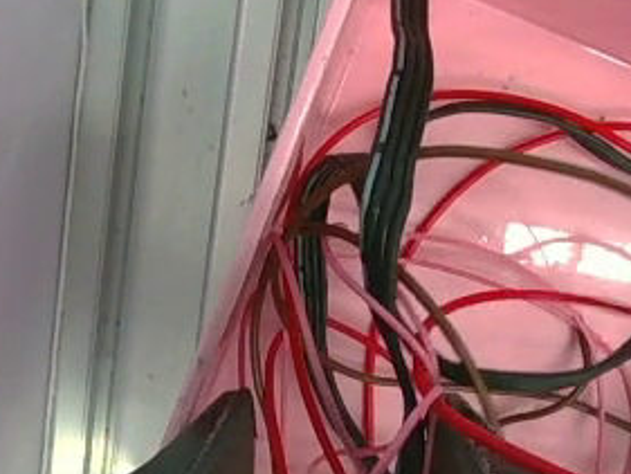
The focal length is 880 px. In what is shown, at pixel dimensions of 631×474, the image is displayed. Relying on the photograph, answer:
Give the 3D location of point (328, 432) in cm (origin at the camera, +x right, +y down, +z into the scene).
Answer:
(0.3, 4.6, 20.5)

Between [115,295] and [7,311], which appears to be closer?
[7,311]

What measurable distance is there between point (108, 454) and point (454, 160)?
13.5 centimetres

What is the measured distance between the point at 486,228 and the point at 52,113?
11.6 cm

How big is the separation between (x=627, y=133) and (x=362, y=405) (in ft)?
0.282

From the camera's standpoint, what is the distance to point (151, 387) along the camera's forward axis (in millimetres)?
254

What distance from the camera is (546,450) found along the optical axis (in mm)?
204

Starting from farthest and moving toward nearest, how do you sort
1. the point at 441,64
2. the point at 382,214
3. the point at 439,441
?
the point at 441,64 → the point at 382,214 → the point at 439,441

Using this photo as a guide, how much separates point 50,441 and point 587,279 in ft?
0.523

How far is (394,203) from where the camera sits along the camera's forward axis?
16.4 centimetres

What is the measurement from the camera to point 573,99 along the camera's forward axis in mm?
197

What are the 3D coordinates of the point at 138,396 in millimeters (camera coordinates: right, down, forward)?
(-51, 46, 255)

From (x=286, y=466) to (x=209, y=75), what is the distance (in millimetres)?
106

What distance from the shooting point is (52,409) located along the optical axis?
25.7cm

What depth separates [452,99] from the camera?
0.639 feet

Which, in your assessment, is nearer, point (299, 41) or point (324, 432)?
point (324, 432)

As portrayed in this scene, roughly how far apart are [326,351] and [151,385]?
0.083 metres

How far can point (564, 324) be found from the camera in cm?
20.0

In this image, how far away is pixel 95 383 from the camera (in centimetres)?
25.6

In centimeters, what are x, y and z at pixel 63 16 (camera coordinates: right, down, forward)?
(-6.4, -5.6, 23.2)

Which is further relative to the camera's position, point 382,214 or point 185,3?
point 185,3

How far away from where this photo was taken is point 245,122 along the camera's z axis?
9.29 inches

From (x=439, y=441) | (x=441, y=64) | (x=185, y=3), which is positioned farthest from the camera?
(x=185, y=3)
